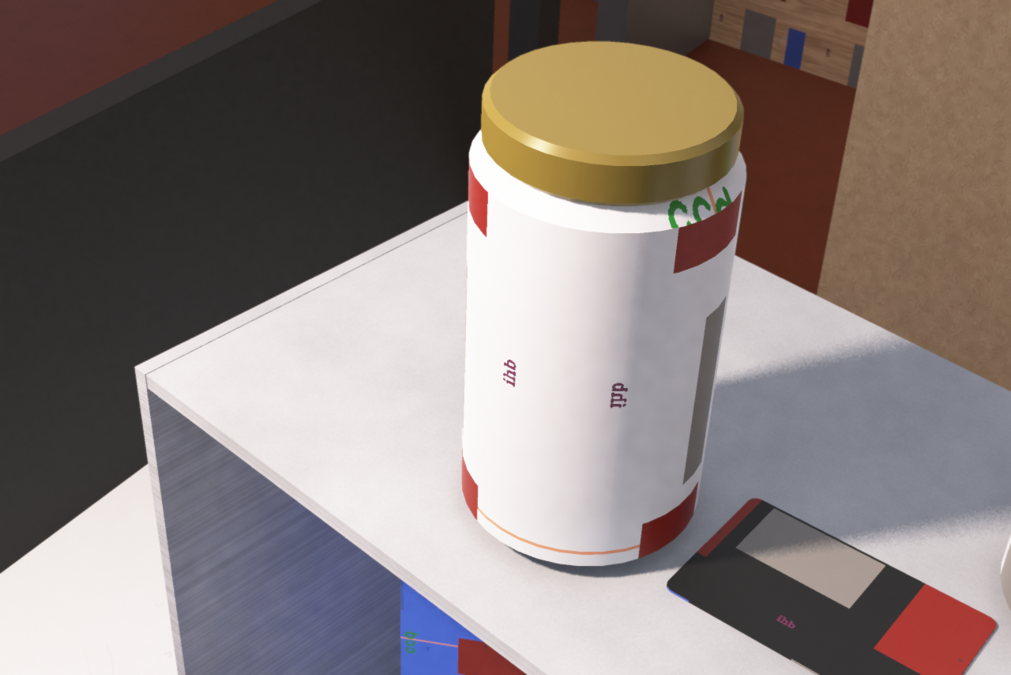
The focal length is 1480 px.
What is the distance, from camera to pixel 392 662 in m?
0.744

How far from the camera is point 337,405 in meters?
0.520

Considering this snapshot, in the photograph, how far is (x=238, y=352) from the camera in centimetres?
54.3

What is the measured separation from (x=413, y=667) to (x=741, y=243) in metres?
2.242

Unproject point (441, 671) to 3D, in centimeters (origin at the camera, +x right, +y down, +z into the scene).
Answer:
(-2.6, 13.8, 61.1)

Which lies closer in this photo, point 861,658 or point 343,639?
point 861,658

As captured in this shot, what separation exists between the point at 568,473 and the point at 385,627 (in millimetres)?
320

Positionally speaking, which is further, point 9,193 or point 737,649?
point 9,193

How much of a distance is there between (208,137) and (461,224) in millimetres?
264

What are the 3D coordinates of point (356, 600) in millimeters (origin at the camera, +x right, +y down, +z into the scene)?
(-70, 123, 695)

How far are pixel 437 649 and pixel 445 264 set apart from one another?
157 mm

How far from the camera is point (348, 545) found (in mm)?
671

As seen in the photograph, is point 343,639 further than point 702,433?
Yes

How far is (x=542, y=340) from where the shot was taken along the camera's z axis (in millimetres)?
407

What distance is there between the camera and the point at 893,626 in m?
0.444

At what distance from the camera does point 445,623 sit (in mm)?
594

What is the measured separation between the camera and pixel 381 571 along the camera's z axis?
2.296 feet

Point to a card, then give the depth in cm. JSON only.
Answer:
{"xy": [827, 600], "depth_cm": 45.1}
